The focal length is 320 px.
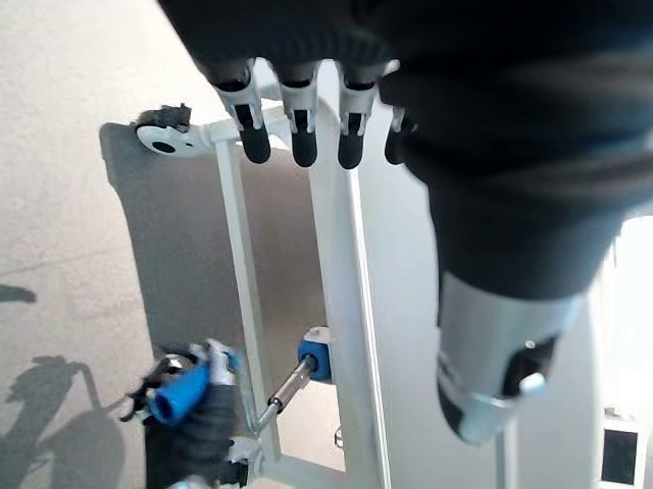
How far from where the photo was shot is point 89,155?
536 millimetres

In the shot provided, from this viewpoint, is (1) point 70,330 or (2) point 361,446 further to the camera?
(1) point 70,330

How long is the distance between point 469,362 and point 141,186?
69.6 centimetres

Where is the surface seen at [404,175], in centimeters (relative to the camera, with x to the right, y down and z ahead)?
(6.4, -8.1, 29.2)

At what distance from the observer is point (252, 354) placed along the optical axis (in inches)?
25.03

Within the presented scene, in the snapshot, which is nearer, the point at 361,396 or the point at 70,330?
the point at 361,396

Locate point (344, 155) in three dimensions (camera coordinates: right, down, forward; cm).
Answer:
(0.5, -6.2, 18.0)

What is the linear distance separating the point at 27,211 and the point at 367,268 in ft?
1.703

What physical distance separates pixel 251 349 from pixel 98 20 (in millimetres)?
646

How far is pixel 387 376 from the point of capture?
32.6cm

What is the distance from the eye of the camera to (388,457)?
33.8 cm

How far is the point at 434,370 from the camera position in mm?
308

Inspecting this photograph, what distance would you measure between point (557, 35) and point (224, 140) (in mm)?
620

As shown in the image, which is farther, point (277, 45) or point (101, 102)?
point (101, 102)

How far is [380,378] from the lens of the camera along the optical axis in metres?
0.329

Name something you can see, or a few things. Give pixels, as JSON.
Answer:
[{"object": "crank shaft", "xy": [281, 402]}]

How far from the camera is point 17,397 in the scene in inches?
18.33

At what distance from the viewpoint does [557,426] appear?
0.280 meters
